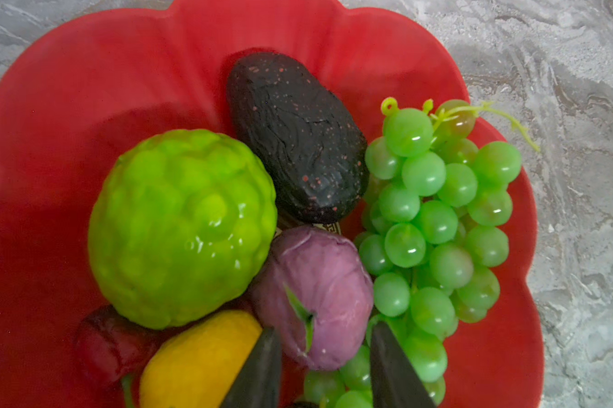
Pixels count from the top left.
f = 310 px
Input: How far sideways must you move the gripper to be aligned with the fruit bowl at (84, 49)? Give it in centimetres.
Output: Left 9.5 centimetres.
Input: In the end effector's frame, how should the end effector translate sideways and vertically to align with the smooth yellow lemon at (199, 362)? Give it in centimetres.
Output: Left 4.4 centimetres and down 2.2 centimetres.
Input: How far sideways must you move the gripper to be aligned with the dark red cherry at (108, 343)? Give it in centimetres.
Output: Left 7.8 centimetres.
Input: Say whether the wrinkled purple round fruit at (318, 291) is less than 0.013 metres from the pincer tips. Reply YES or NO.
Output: NO.
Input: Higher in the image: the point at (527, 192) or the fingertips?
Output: The point at (527, 192).
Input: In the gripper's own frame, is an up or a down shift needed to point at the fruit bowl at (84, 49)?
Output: Up.
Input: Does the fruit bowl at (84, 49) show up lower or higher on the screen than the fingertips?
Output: Higher.
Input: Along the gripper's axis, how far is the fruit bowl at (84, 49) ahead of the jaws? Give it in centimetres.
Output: About 7.1 centimetres.
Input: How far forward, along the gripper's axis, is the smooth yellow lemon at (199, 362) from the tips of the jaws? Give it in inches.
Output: About 0.4 inches.
